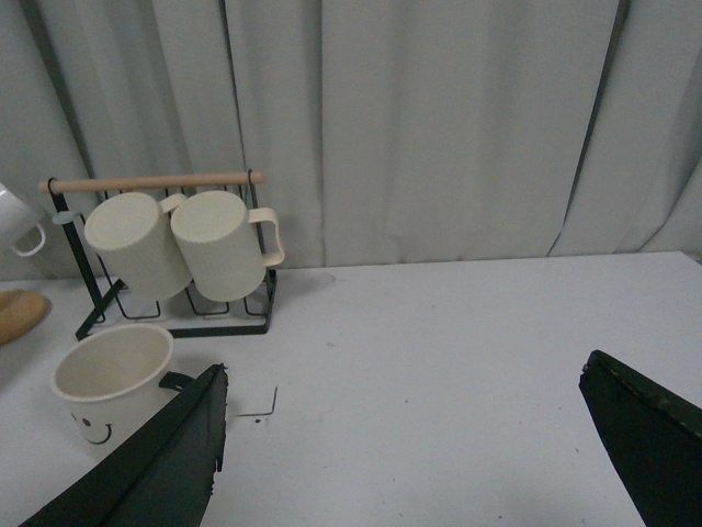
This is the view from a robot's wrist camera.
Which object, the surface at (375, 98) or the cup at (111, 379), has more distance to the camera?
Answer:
surface at (375, 98)
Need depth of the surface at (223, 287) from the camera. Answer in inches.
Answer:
18
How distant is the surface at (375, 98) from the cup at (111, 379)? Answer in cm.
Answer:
39
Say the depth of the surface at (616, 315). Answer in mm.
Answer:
528
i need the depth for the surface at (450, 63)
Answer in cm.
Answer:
48
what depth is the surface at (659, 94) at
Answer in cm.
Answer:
50
